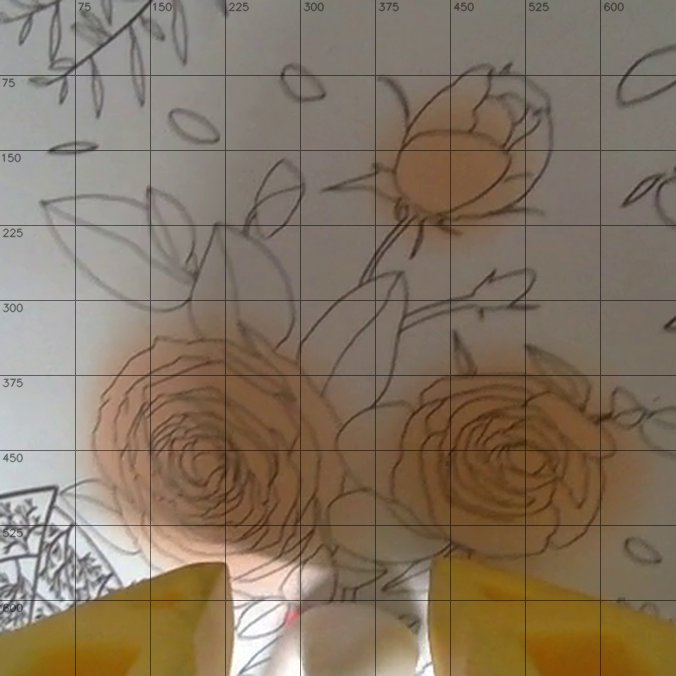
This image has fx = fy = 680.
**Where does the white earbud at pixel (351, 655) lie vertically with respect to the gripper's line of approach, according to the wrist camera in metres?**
down: 0.010

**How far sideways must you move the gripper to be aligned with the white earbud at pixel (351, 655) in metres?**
right: 0.003

